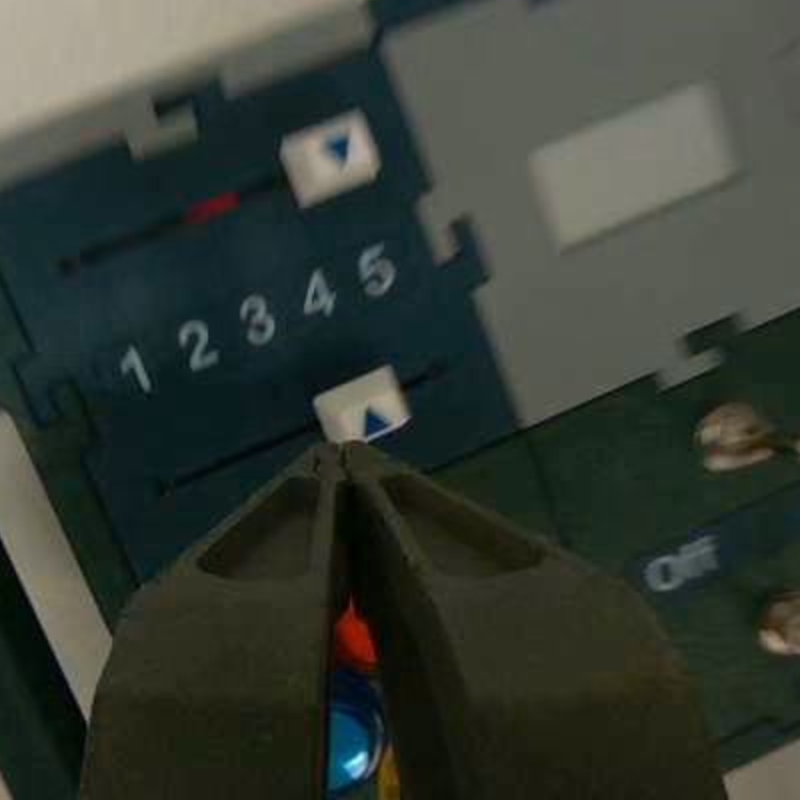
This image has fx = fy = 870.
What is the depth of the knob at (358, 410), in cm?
20.3
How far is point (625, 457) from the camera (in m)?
0.21
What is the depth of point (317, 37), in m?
0.20
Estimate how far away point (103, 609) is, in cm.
20.1
